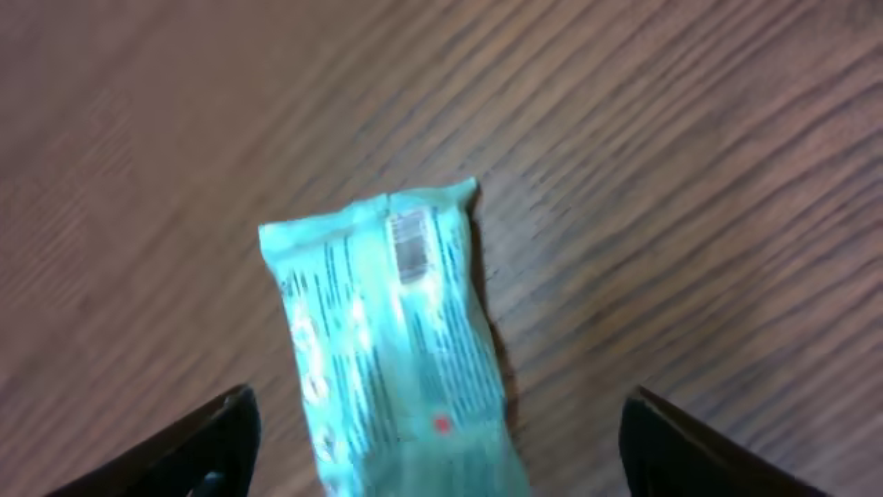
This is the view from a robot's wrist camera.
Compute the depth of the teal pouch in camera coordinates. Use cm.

15.0

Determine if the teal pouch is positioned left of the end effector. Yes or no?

yes

